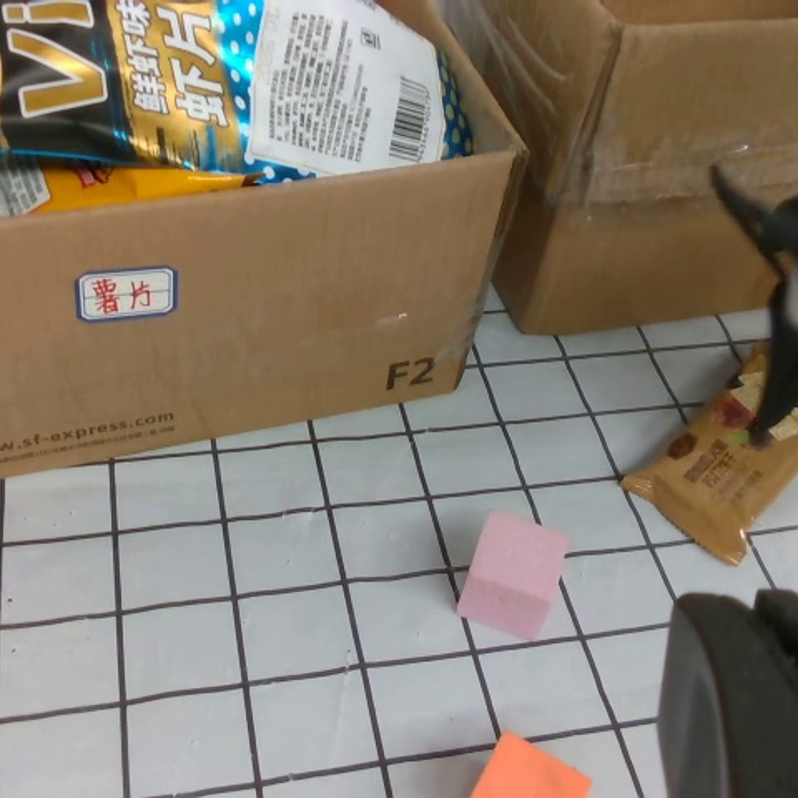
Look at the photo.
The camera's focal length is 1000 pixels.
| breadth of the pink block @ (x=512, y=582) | 3.4 cm |
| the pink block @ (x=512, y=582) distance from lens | 39.9 cm |
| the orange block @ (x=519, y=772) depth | 34.7 cm |
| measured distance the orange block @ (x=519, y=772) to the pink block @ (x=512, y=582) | 7.7 cm |
